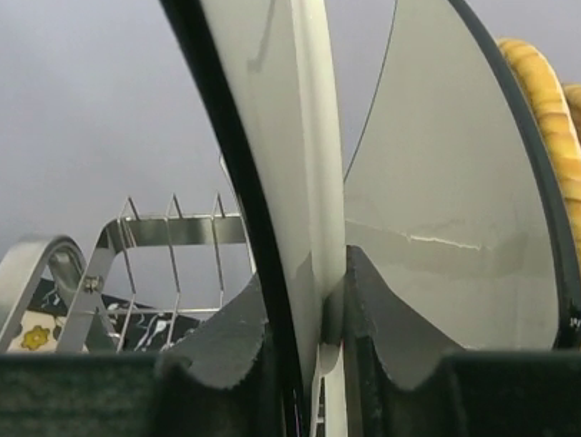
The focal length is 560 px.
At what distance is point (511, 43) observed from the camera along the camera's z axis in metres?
0.216

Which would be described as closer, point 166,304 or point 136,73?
point 136,73

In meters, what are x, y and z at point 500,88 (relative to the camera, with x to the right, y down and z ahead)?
(0.064, -0.040, 0.166)

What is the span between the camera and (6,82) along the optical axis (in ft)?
1.971

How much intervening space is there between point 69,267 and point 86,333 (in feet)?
0.139

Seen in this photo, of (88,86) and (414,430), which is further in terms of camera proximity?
(88,86)

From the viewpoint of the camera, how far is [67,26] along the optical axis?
52.3 cm

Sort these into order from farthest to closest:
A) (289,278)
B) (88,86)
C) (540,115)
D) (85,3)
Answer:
(88,86) → (85,3) → (540,115) → (289,278)

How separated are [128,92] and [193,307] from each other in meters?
0.332

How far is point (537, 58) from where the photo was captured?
20.5 centimetres

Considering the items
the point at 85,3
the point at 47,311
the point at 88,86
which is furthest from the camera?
the point at 47,311

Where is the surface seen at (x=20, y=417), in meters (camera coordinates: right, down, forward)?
(-0.015, 0.011, 0.033)

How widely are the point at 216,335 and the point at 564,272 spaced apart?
70mm

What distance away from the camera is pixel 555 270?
0.112 m

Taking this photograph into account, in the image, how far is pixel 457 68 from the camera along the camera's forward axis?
201 millimetres

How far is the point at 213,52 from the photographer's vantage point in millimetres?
62

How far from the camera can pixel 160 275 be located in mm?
752

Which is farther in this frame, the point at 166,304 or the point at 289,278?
the point at 166,304

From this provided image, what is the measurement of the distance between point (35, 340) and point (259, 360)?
0.758 meters

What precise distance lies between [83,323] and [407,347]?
30.7 cm

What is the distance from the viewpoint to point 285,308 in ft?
0.291

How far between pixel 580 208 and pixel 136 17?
42.7cm

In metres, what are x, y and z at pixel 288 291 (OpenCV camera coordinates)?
(0.000, 0.011, 0.088)
